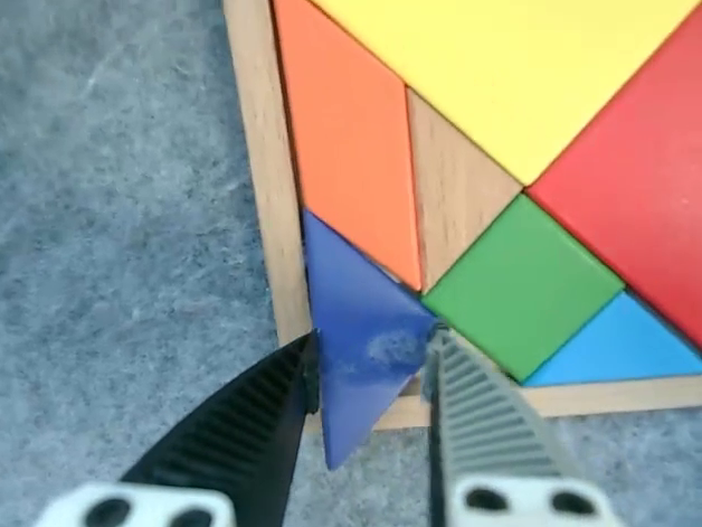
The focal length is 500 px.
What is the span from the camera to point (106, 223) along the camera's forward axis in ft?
0.42

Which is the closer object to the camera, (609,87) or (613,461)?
(609,87)

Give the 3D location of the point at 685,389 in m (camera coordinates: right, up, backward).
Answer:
(0.087, -0.033, -0.131)

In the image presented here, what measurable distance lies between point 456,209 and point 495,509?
0.07 meters

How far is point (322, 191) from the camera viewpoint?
12.2cm

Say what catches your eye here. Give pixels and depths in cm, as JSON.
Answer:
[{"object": "dark blue triangle", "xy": [360, 316], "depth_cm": 12.8}]

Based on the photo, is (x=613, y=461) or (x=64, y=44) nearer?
(x=64, y=44)

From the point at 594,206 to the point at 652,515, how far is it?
0.10 meters

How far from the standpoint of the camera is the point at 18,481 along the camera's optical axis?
156 mm

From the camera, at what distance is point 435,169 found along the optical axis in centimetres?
12.1

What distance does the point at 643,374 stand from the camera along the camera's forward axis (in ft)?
0.43

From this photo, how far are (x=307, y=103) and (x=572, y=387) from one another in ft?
0.33

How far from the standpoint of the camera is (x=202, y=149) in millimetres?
122

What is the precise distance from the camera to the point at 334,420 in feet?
0.44

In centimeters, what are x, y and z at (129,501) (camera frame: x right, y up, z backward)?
(-3.2, -3.4, -7.3)

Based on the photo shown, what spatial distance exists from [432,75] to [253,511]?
9.4 centimetres

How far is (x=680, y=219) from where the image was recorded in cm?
11.8
